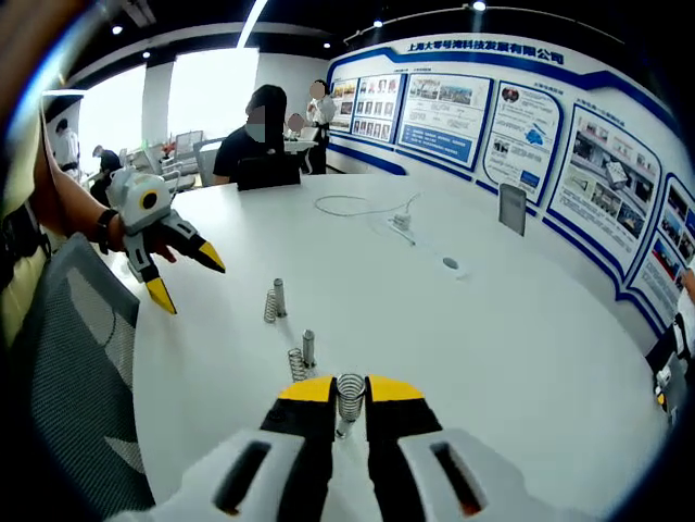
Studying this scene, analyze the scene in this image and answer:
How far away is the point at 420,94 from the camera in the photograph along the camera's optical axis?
6.687 feet

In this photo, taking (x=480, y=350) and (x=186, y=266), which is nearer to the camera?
(x=480, y=350)

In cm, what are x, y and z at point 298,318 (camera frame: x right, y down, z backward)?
(-7.1, 6.6, -29.5)

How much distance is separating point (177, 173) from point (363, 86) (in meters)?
2.96

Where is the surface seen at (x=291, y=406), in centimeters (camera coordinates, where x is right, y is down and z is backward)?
(-2.2, 5.1, -7.1)

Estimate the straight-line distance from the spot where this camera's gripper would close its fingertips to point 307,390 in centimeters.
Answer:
4.8

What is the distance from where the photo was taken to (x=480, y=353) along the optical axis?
0.28 m

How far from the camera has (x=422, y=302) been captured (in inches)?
13.95

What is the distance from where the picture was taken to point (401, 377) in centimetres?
24.1

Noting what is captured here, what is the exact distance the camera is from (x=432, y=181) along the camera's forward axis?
2362mm

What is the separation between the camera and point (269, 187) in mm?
722

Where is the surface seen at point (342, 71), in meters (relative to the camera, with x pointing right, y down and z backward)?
(-0.165, -3.650, -3.064)

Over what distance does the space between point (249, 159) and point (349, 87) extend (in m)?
3.76

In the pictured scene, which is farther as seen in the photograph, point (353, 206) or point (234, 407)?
point (353, 206)

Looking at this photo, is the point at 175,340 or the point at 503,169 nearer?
the point at 175,340

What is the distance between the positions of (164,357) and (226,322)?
0.338ft

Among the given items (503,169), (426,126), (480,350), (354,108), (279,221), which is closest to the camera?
(480,350)

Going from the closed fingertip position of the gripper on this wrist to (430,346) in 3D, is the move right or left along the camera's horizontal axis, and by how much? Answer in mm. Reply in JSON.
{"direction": "right", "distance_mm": 103}

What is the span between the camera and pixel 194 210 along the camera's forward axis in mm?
524

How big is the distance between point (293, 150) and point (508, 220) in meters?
1.93

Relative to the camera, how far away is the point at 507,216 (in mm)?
1030

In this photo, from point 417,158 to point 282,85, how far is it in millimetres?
3157

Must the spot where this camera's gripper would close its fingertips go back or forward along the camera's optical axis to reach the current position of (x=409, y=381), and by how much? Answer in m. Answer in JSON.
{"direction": "forward", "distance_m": 0.113}

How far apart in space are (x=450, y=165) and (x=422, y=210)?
182.3cm

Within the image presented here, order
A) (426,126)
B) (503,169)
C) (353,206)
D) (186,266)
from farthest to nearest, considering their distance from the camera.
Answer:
(426,126) → (503,169) → (353,206) → (186,266)

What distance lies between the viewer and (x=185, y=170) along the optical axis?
226.5 cm

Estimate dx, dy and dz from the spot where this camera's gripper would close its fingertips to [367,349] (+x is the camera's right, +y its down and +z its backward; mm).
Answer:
(16, 38, -145)
